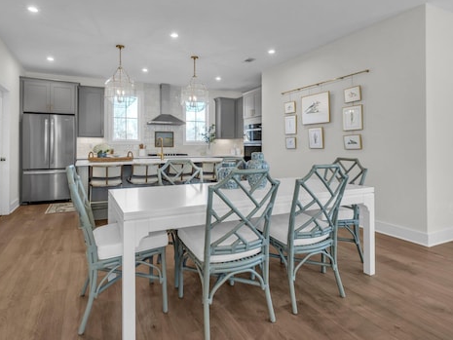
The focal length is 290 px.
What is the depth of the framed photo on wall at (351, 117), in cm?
398.6
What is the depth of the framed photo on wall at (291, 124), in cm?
515.6
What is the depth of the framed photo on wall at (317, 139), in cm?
458.0
